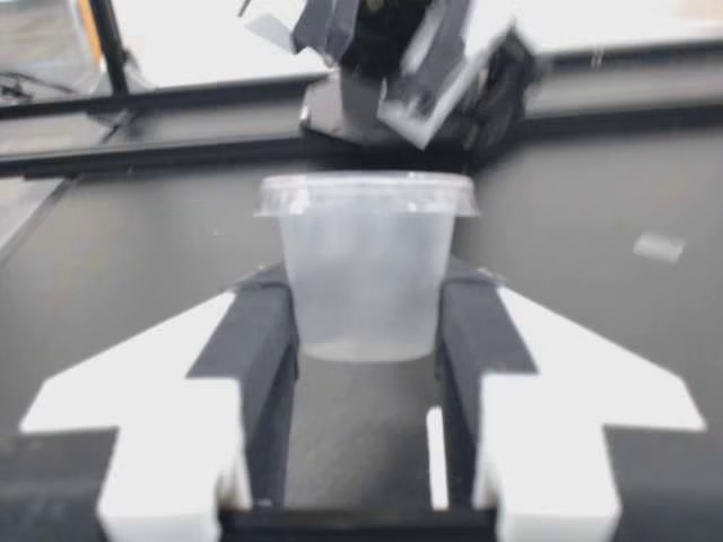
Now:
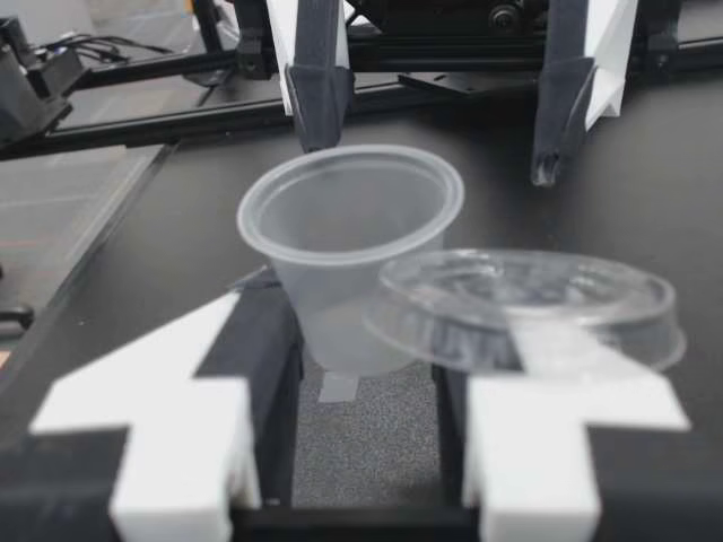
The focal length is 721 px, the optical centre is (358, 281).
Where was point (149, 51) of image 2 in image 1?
[54, 90]
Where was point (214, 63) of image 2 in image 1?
[120, 104]
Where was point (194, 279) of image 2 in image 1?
[92, 304]
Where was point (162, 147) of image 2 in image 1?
[61, 181]
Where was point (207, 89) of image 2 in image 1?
[110, 129]
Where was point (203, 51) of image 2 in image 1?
[109, 92]
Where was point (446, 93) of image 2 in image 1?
[345, 142]
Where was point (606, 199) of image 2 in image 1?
[485, 240]
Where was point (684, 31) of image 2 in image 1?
[557, 100]
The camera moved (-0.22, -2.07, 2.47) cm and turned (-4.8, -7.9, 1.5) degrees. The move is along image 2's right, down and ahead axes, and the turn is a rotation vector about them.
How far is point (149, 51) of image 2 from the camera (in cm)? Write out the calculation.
Match in image 1: (54, 90)
Lens distortion: small
Without the rotation = (54, 90) rotated by (4.8, 7.9, -1.5) degrees = (154, 41)
Disparity in y = 41 - 51 = -10 px
Pixels from centre = 41 - 281 = -240 px
Depth = (focal length × move down - pixels from centre × move ahead) / disparity = (721 × (-2.07) - (-240) × 2.47) / (-10) = (-1492.47 - (-592.8)) / (-10) = -899.67 / (-10) = 90.0 cm
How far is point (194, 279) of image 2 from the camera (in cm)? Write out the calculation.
Match in image 1: (92, 304)
Lens distortion: small
Without the rotation = (92, 304) rotated by (4.8, 7.9, -1.5) degrees = (200, 249)
Disparity in y = 249 - 279 = -30 px
Pixels from centre = 249 - 281 = -32 px
Depth = (focal length × move down - pixels from centre × move ahead) / disparity = (721 × (-2.07) - (-32) × 2.47) / (-30) = (-1492.47 - (-79.04)) / (-30) = -1413.43 / (-30) = 47.1 cm
